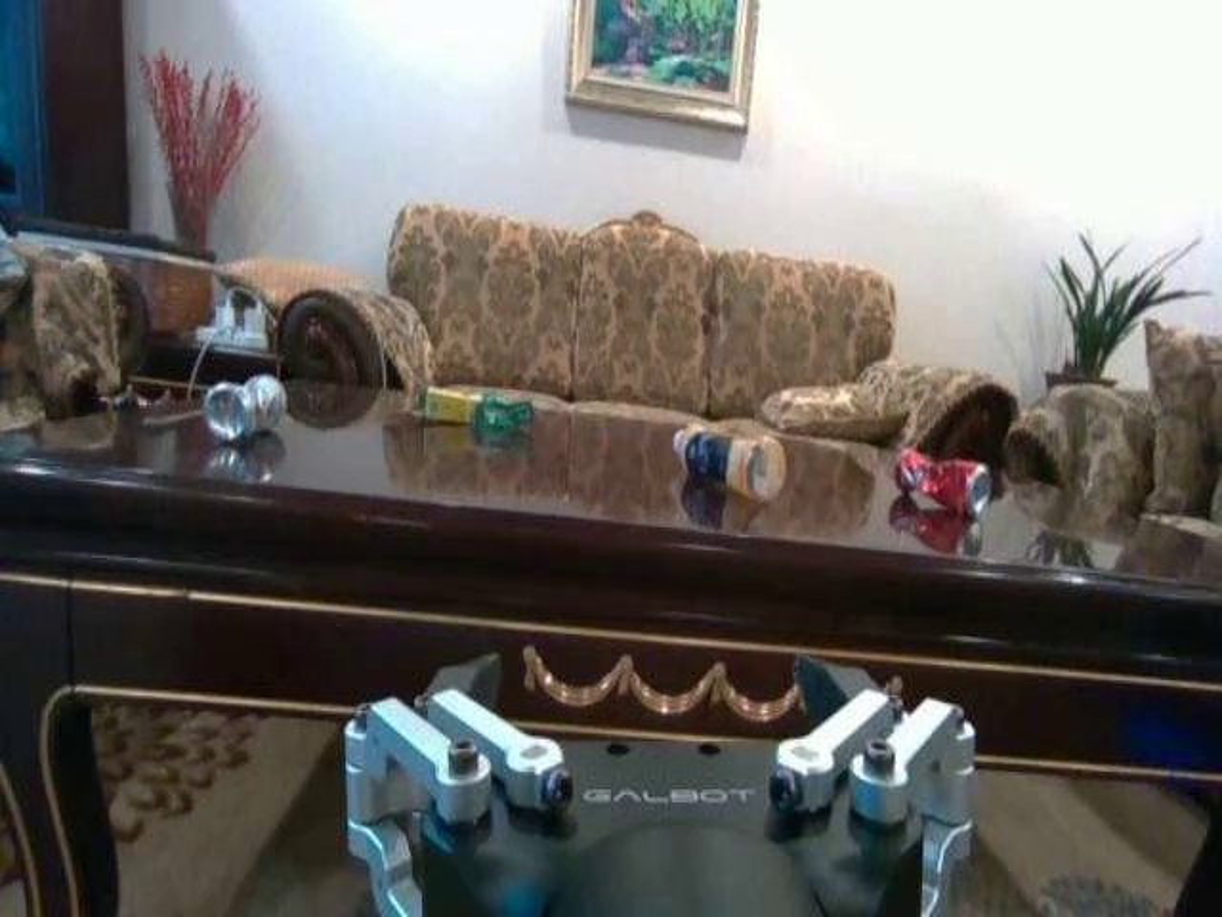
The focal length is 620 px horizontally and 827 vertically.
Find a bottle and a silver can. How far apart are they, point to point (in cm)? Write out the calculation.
Bottle: at (739, 463), depth ≈ 83.0 cm
Silver can: at (239, 411), depth ≈ 77.5 cm
Gap across the image ≈ 64.3 cm
Depth gap = 83.0 - 77.5 = 5.5 cm
Straight-line distance = sqrt(gap across the image^2 + depth gap^2) = sqrt(64.3^2 + 5.5^2) = 64.5 cm
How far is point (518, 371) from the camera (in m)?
2.419
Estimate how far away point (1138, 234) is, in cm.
288.0
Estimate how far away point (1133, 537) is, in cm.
93.3
